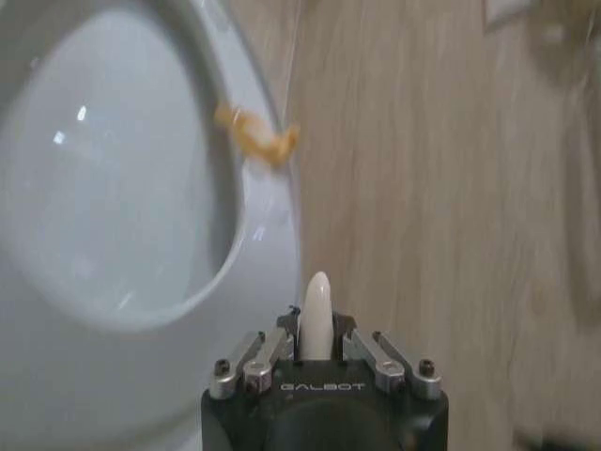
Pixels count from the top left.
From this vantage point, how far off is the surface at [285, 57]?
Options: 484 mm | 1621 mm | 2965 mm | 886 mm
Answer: 886 mm
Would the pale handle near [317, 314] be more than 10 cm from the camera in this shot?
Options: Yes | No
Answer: Yes
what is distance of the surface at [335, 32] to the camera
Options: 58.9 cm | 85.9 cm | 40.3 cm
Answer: 85.9 cm
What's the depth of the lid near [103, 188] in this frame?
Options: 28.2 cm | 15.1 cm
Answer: 28.2 cm
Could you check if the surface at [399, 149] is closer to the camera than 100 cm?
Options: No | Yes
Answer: Yes
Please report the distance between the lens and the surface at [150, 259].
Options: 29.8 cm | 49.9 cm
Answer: 29.8 cm
